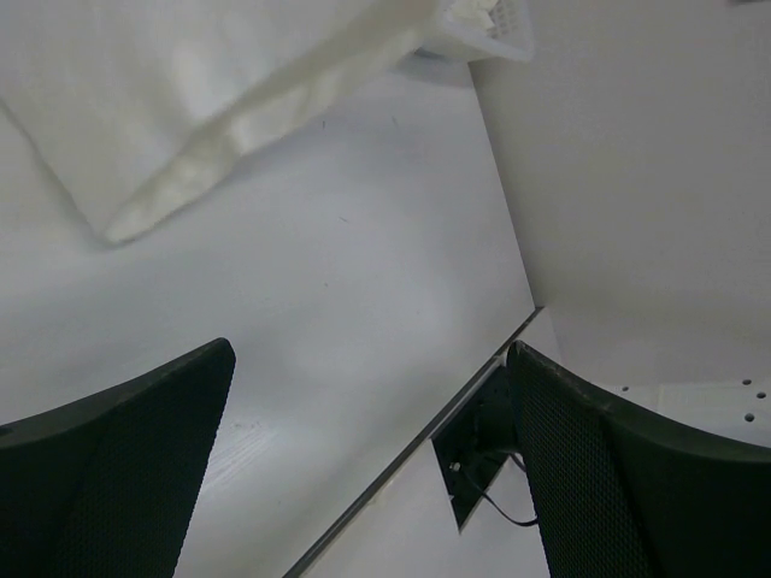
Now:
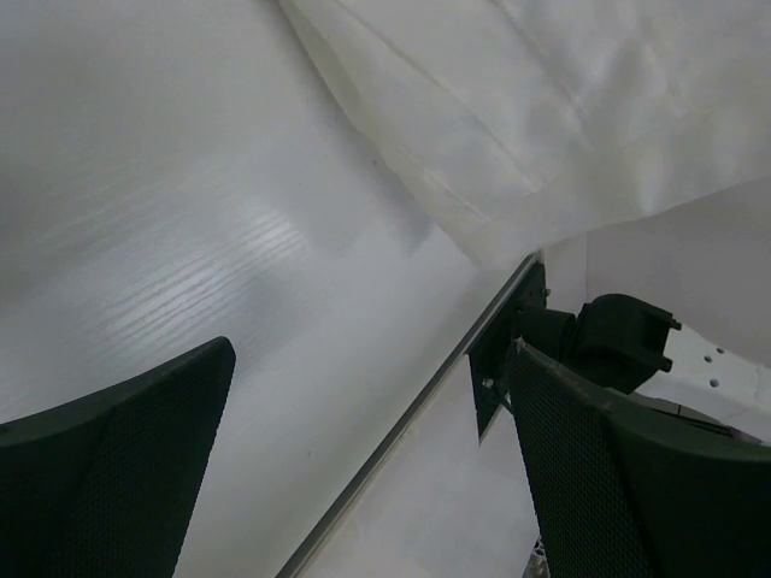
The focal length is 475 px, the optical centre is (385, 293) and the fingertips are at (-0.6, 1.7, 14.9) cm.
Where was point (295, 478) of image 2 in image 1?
[268, 522]
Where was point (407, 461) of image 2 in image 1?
[376, 530]
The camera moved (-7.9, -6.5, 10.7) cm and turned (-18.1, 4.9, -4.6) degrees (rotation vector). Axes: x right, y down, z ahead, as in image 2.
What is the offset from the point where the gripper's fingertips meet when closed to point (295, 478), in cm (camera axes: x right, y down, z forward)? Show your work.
Same point in image 1: (268, 522)
Lens distortion: small
With the camera's turn undone = (268, 522) rotated by (18.1, -4.9, 4.6) degrees = (225, 349)
Parallax in y = 349 − 478 = -129 px
Pixels from centre = 349 − 293 = 56 px
Depth = (focal length × move down − pixels from centre × move ahead) ÷ parallax = (475 × (-6.5) − 56 × 10.7) ÷ (-129) = (-3087.5 − 599.2) ÷ (-129) = -3686.7 ÷ (-129) = 28.6 cm
Right of the camera = (x − centre x) × depth ÷ focal length = (295 − 385) × 28.6 ÷ 475 = -5.4 cm
Down from the camera = (y − centre y) × depth ÷ focal length = (478 − 293) × 28.6 ÷ 475 = 11.1 cm
From the fingertips = (right, down, depth) − fingertips = (-5.4, 11.1, 28.6) − (-0.6, 1.7, 14.9) = (-4.8, 9.4, 13.7) cm
If I closed now, would that point be between the fingertips? no
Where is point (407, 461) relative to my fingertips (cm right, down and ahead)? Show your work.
Same point in image 1: (376, 530)
Lens distortion: small
With the camera's turn undone = (376, 530) rotated by (18.1, -4.9, 4.6) degrees = (326, 361)
Parallax in y = 361 − 461 = -100 px
Pixels from centre = 361 − 293 = 68 px
Depth = (focal length × move down − pixels from centre × move ahead) ÷ parallax = (475 × (-6.5) − 68 × 10.7) ÷ (-100) = (-3087.5 − 727.6) ÷ (-100) = -3815.1 ÷ (-100) = 38.2 cm
Right of the camera = (x − centre x) × depth ÷ focal length = (407 − 385) × 38.2 ÷ 475 = 1.8 cm
Down from the camera = (y − centre y) × depth ÷ focal length = (461 − 293) × 38.2 ÷ 475 = 13.5 cm
From the fingertips = (right, down, depth) − fingertips = (1.8, 13.5, 38.2) − (-0.6, 1.7, 14.9) = (2.4, 11.8, 23.3) cm
If I closed now, would that point be between the fingertips? no
